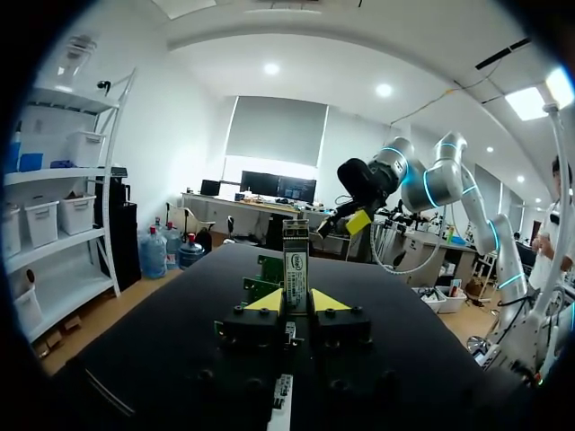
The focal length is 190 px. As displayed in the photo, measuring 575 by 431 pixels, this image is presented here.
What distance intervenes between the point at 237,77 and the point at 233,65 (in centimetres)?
33.9

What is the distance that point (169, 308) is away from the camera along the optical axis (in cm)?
27.2

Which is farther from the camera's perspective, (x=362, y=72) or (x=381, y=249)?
(x=381, y=249)

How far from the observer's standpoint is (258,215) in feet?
10.09

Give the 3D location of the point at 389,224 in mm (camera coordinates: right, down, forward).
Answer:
(1234, 71, 2299)

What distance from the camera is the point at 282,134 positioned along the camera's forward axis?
113.78 inches

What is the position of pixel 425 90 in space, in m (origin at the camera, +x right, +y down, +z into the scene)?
(1.534, -1.541, 1.451)

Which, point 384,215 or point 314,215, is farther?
point 314,215

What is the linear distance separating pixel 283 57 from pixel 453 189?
226.4 centimetres

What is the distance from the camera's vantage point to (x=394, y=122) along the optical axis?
2.71m

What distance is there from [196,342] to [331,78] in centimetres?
272.2

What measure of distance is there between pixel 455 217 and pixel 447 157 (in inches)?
116.16

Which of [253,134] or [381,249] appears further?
[253,134]

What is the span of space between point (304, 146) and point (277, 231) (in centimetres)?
142.5

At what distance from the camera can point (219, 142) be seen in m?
2.96

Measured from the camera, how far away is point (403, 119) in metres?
2.48

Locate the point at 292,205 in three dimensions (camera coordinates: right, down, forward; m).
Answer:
(-0.058, -0.207, 2.718)

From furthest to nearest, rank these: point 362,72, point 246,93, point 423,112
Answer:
1. point 246,93
2. point 423,112
3. point 362,72

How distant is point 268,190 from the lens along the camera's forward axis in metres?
2.85

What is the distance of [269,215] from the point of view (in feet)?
10.10

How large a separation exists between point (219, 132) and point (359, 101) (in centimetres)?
242.9

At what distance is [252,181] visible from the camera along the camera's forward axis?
9.174ft

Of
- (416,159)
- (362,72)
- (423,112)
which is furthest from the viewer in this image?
(423,112)
